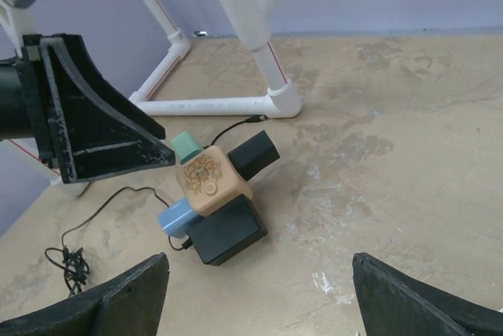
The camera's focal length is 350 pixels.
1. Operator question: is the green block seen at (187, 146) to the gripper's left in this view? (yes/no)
Yes.
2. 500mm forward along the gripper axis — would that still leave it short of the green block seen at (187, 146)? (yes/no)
No.
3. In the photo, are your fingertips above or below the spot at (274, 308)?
Above.
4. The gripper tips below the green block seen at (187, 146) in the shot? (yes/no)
Yes.
